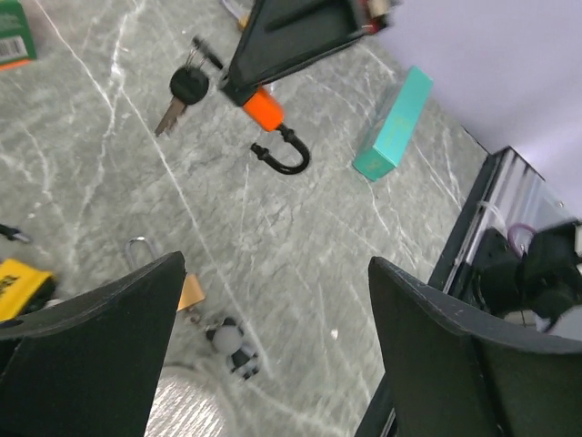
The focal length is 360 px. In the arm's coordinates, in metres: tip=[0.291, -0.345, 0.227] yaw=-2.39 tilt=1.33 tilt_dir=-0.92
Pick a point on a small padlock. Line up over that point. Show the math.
Small padlock: at (193, 295)
Spot straight below the gripper: (194, 325)
Offset right in the image ~ -0.007 m
Offset up in the image ~ 0.025 m
Image right, in the arm's axes = (cos(yaw), sin(yaw)) = (cos(-2.39), sin(-2.39)) = (-0.731, -0.683)
Image up, in the arm's axes = (-sin(yaw), cos(yaw)) = (0.683, -0.731)
Move = offset right * image right + offset up * image up = -0.007 * (-0.731, -0.683) + 0.025 * (0.683, -0.731) = (0.022, -0.013) m
New position = tip + move = (0.291, -0.345) + (0.022, -0.013) = (0.313, -0.358) m
Length of the move = sqrt(0.022**2 + (-0.013)**2) = 0.026 m
Already lined up (within 0.02 m)? 0.026 >= 0.02, so no
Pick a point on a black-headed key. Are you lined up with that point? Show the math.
Black-headed key: at (188, 82)
Spot straight below the gripper: (194, 325)
Offset right in the image ~ -0.045 m
Offset up in the image ~ 0.131 m
Image right, in the arm's axes = (cos(yaw), sin(yaw)) = (cos(-2.39), sin(-2.39)) = (-0.731, -0.683)
Image up, in the arm's axes = (-sin(yaw), cos(yaw)) = (0.683, -0.731)
Move = offset right * image right + offset up * image up = -0.045 * (-0.731, -0.683) + 0.131 * (0.683, -0.731) = (0.122, -0.065) m
New position = tip + move = (0.291, -0.345) + (0.122, -0.065) = (0.413, -0.410) m
Length of the move = sqrt(0.122**2 + (-0.065)**2) = 0.138 m
Lined up (within 0.02 m)? 0.138 >= 0.02, so no
